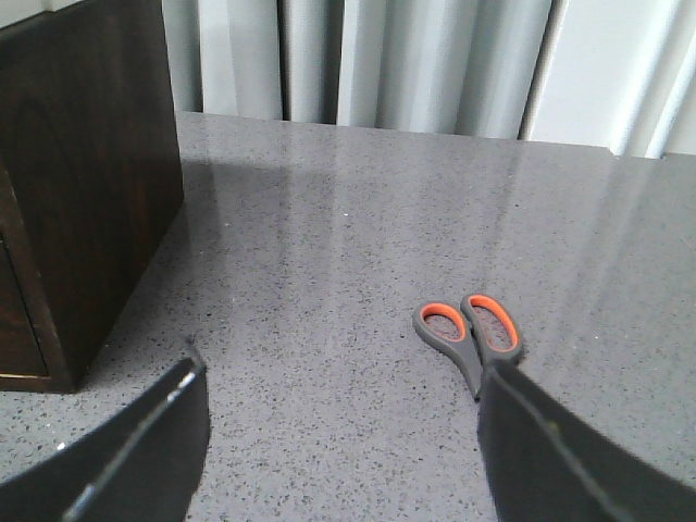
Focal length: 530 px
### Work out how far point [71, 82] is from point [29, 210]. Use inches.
3.1 inches

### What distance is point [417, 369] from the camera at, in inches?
14.8 inches

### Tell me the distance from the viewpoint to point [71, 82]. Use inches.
11.8 inches

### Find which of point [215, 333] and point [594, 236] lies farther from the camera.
point [594, 236]

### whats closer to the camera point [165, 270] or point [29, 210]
point [29, 210]

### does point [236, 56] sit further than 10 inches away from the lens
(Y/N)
Y

